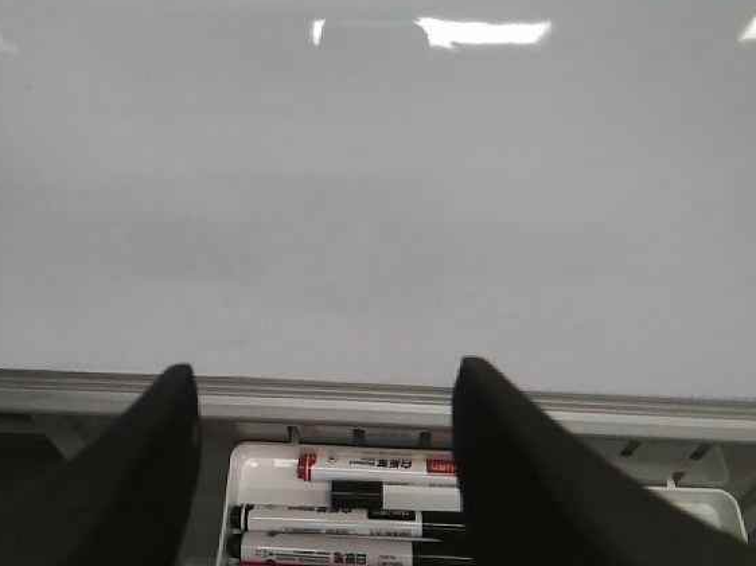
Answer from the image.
**Question:** Identify whether the small white tray @ (260, 460) is left or right of the gripper in the image.
**Answer:** Left for the small white tray @ (260, 460).

**Question:** How far do I shift left or right to line up with the black-capped marker @ (339, 518)?
**Answer:** Should be 0.8 centimeters to the right.

**Question:** Would you say the red-labelled marker @ (373, 467) is less than 50 centimeters from the gripper's fingertips? Yes or no?
**Answer:** yes

